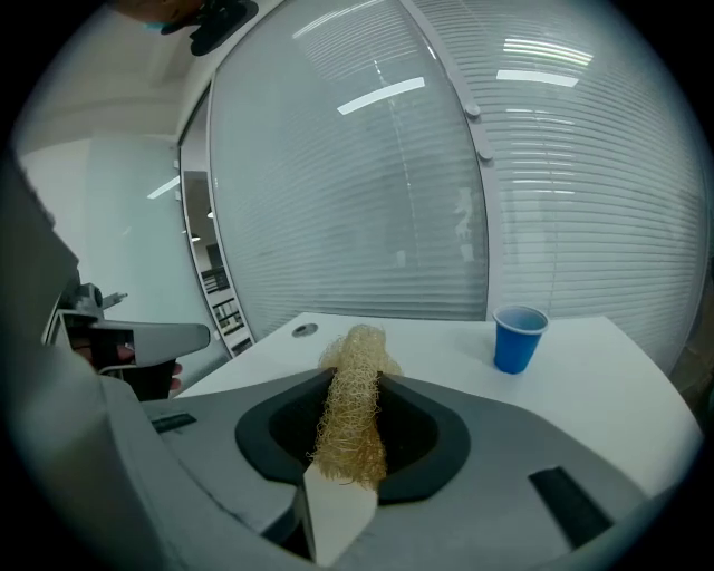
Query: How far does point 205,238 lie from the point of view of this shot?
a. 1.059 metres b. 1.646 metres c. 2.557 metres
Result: b.
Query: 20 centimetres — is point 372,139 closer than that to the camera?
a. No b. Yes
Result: a.
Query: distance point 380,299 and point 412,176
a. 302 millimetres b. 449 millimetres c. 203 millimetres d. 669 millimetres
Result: a.
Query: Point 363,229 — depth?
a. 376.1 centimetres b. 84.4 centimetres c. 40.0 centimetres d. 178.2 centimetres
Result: c.
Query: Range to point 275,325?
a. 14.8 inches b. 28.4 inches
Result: b.
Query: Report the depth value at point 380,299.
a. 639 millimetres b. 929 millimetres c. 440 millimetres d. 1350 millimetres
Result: c.
